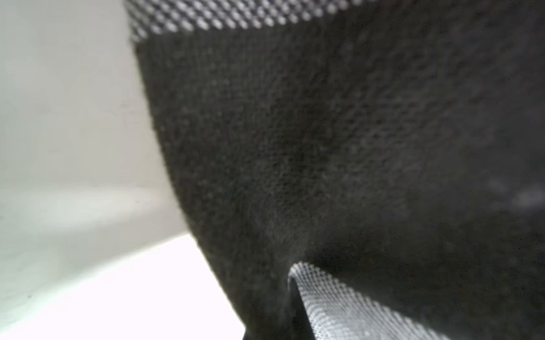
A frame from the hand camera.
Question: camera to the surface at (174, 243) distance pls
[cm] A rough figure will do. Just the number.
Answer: 10

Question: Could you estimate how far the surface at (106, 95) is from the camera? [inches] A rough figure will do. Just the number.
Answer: 3

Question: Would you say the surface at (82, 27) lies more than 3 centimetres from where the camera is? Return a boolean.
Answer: true

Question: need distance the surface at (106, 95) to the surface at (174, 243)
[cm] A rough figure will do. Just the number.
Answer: 6

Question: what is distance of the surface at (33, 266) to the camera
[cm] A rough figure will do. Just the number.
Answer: 8

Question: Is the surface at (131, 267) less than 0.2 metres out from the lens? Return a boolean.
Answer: true

